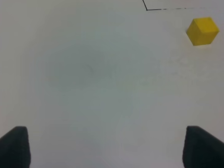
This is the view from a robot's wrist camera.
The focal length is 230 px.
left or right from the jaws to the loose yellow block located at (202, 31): right
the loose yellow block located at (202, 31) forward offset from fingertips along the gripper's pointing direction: 33cm
